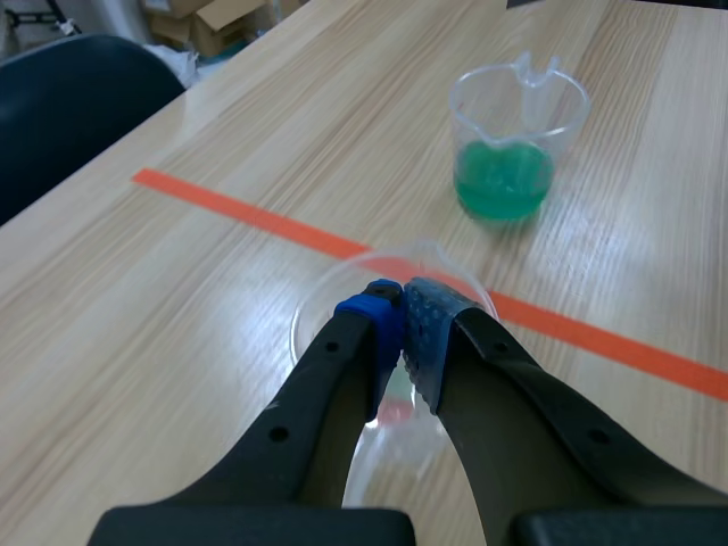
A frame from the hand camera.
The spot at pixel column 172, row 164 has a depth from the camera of 0.438 meters.
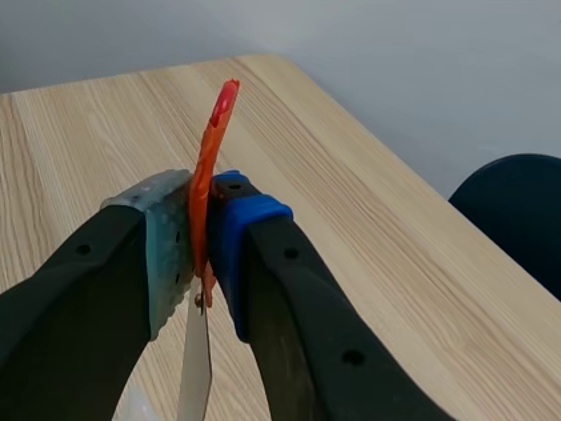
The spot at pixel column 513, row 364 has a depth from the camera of 0.447 meters.
